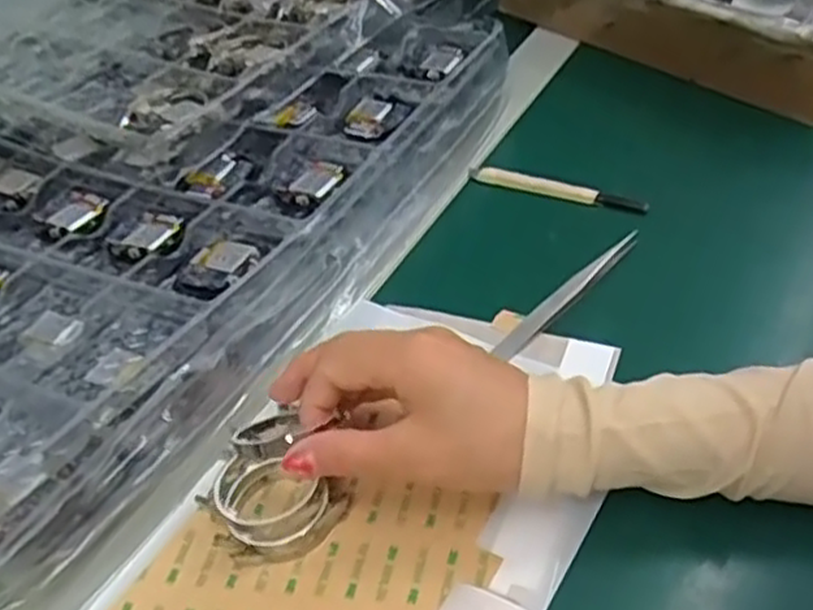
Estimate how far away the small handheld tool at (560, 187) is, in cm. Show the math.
Edge pixels: (472, 172), (648, 208)
Physical size across the line of sight ≈ 11.0 cm
Apparent size = √((648 - 472)² + (208 - 172)²) = 180 px
Focal length ≈ 810 px
Distance from the camera = focal length · physical size / apparent size = 810 · 11.0 / 180 = 49.5 cm
